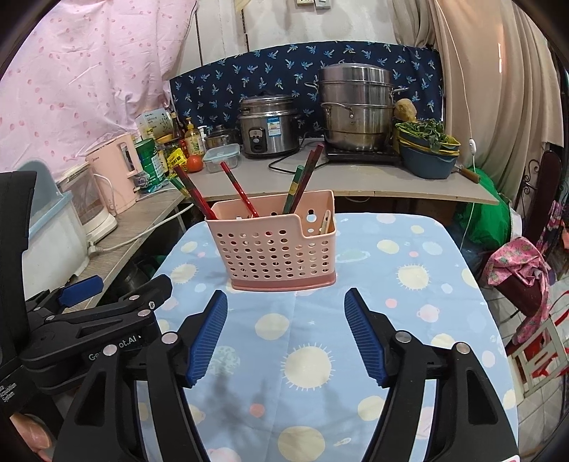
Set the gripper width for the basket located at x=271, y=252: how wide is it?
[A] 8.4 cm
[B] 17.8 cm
B
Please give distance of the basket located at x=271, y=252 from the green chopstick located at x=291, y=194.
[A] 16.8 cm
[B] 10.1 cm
B
